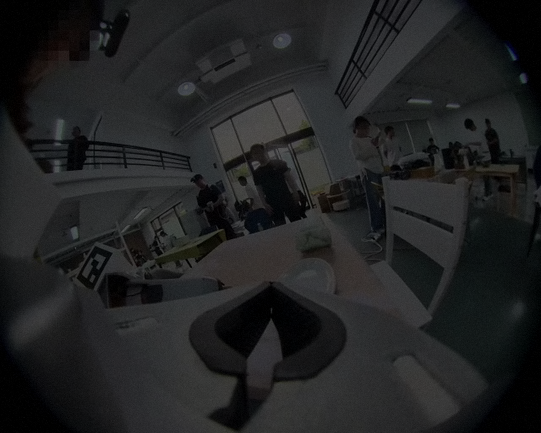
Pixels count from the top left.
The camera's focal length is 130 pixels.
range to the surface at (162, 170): 305.2 centimeters
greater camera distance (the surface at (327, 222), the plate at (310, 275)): The surface at (327, 222)
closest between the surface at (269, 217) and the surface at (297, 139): The surface at (269, 217)
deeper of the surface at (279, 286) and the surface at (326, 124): The surface at (326, 124)
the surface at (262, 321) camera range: 8.6 centimeters
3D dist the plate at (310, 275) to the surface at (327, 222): 32.8 centimeters
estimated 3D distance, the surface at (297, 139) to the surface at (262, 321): 481.6 centimeters
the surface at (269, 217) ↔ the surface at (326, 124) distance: 401.0 centimeters
